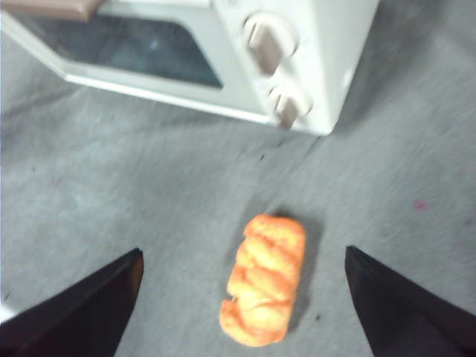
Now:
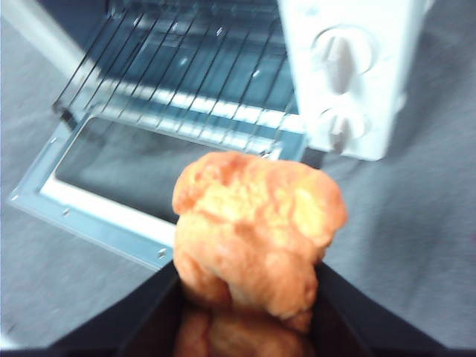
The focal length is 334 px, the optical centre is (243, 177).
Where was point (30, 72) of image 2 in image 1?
[16, 58]
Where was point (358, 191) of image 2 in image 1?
[314, 164]
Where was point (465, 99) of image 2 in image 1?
[419, 72]
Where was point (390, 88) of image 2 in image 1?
[317, 68]
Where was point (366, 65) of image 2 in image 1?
[291, 48]
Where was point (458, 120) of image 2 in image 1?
[411, 93]
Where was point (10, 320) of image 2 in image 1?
[6, 288]
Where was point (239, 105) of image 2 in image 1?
[201, 85]
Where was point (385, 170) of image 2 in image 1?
[340, 144]
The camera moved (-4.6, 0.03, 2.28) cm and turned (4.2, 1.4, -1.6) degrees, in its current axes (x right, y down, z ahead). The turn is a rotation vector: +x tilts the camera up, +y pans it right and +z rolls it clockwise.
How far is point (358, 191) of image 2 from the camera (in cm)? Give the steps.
Same point in image 1: (314, 164)
Lens distortion: small
Corrected for the turn = (314, 164) rotated by (-4.2, -1.4, 1.6) degrees = (306, 190)
Shift in x = 306 − 358 = -52 px
Pixels from centre = 306 − 243 = 63 px
Depth = (focal length × move right − pixels from centre × move ahead) / shift = (334 × (-4.6) − 63 × 2.28) / (-52) = (-1536.4 − 143.64) / (-52) = -1680.04 / (-52) = 32.3 cm
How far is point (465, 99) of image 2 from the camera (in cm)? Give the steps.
Same point in image 1: (419, 72)
Lens distortion: small
Corrected for the turn = (419, 72) rotated by (-4.2, -1.4, 1.6) degrees = (408, 104)
Shift in x = 408 − 465 = -57 px
Pixels from centre = 408 − 243 = 165 px
Depth = (focal length × move right − pixels from centre × move ahead) / shift = (334 × (-4.6) − 165 × 2.28) / (-57) = (-1536.4 − 376.2) / (-57) = -1912.6 / (-57) = 33.6 cm
